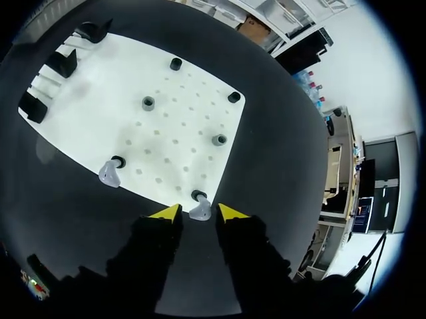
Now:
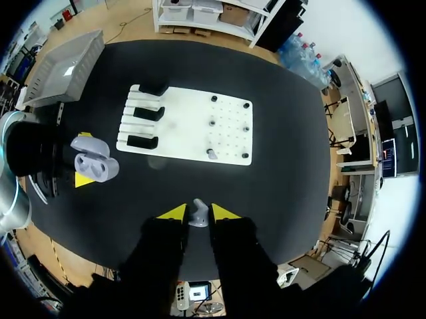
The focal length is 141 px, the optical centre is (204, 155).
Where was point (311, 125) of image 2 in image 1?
[312, 167]
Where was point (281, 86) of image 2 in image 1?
[291, 99]
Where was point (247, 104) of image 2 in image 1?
[237, 96]
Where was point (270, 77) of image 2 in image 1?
[279, 82]
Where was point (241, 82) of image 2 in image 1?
[236, 66]
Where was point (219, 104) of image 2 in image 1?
[183, 77]
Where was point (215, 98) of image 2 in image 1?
[178, 63]
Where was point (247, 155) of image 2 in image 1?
[203, 196]
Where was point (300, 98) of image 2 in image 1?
[308, 125]
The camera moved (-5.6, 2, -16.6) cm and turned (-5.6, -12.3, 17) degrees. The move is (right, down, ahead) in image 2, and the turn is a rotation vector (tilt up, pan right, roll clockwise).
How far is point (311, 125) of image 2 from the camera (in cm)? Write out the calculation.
Match in image 1: (312, 167)
Lens distortion: too large to triangulate
Depth ≈ 36.4 cm
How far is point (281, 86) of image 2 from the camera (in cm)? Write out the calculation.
Match in image 1: (291, 99)
Lens distortion: too large to triangulate
Depth ≈ 35.3 cm
